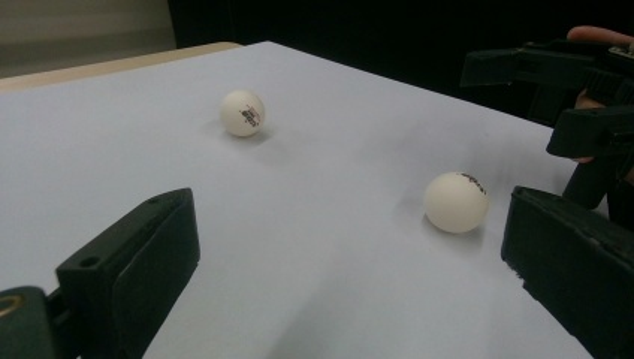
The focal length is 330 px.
### How far does the camera sit from the spot at pixel (17, 135)?
(a) 20.4 inches
(b) 10.0 inches
(b)

### depth of the spot at pixel (426, 151)
(a) 40.7 inches
(b) 22.3 inches
(c) 12.2 inches
(d) 6.6 inches
(c)

### What's the depth to the spot at pixel (458, 36)?
(a) 30.3 inches
(b) 45.9 inches
(a)

### Estimate depth: the spot at pixel (402, 151).
(a) 21.8 inches
(b) 12.0 inches
(c) 6.6 inches
(b)

### Between the spot at pixel (402, 151) and the spot at pixel (138, 166), what's the distance?
(a) 5.7 inches
(b) 8.8 inches
(b)

